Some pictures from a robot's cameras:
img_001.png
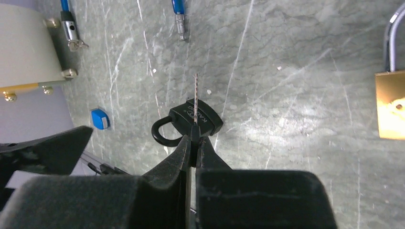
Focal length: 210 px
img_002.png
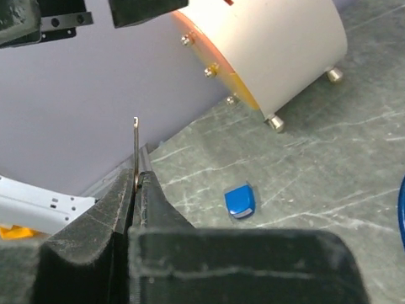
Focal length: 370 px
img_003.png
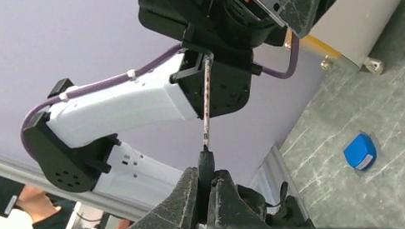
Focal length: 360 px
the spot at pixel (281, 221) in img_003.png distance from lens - 0.61 metres
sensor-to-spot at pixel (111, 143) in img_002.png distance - 0.83 metres
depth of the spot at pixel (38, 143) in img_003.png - 0.45 metres
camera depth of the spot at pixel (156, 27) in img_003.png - 0.34 metres
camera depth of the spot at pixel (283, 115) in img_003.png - 0.82 metres
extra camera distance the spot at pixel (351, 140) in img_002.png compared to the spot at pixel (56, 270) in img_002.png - 0.53 metres
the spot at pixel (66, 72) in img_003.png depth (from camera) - 0.78 metres
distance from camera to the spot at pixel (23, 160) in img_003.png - 0.85 metres
